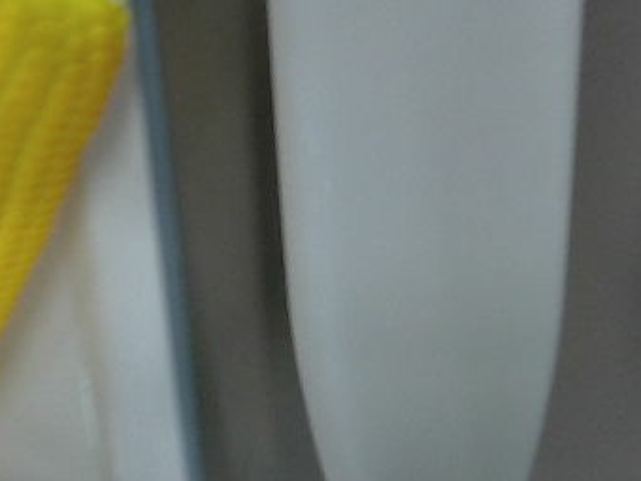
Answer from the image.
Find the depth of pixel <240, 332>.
0.243 m

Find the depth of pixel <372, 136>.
0.129 m

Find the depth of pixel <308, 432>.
0.249 m

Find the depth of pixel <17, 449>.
0.263 m

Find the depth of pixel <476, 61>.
0.126 m

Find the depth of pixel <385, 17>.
0.125 m

